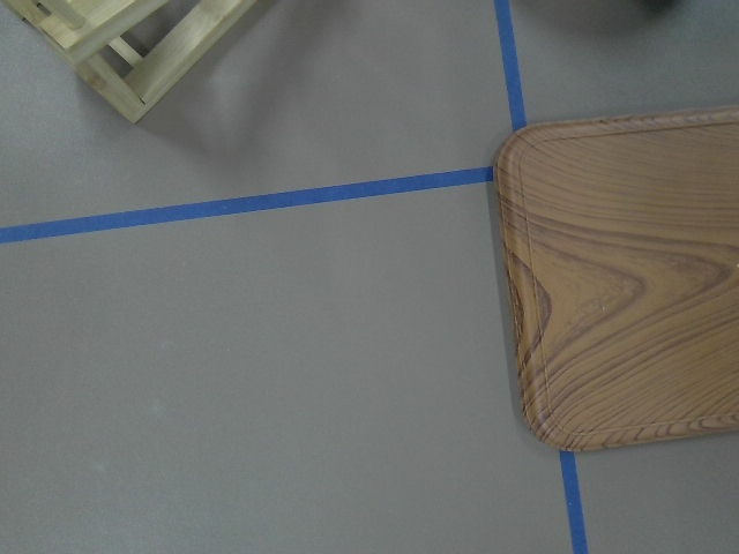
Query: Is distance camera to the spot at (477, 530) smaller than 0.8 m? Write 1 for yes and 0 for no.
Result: 1
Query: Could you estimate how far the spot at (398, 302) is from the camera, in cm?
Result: Approx. 35.5 cm.
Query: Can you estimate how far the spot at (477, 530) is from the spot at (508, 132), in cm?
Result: Approx. 26.5 cm.
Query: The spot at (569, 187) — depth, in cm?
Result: Approx. 35.0 cm.
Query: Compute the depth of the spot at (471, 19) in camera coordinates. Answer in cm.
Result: Approx. 36.5 cm.
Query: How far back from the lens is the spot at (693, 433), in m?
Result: Approx. 0.347 m.
